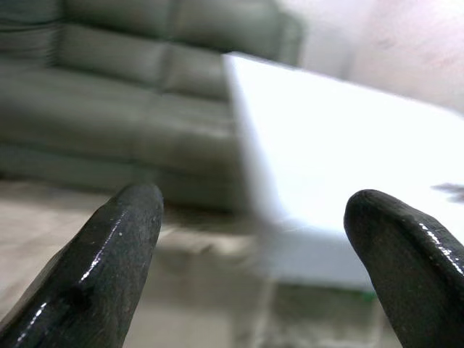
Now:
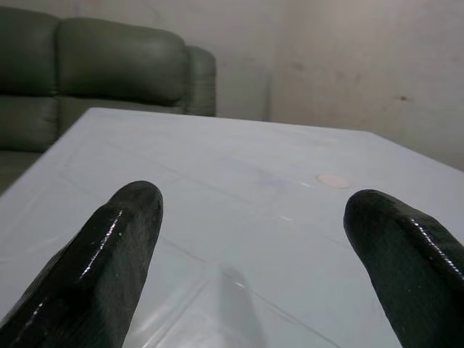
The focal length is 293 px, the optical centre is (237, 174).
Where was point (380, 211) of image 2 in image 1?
on the gripper
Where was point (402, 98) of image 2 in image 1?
out of view
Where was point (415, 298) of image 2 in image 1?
on the gripper
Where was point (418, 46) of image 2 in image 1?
out of view
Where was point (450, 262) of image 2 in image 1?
on the gripper
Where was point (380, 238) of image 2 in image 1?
on the gripper
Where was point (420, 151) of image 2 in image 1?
out of view
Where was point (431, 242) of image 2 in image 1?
on the gripper
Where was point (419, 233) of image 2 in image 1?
on the gripper
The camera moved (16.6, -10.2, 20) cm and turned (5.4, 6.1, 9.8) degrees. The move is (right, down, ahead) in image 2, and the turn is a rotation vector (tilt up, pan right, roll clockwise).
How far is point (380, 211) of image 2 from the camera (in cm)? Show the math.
In image 1: it moves with the camera, so can't triangulate
Depth by eye ≈ 8.2 cm
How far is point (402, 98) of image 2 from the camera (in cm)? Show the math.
In image 1: out of view, so can't triangulate
Depth by eye ≈ 89.2 cm
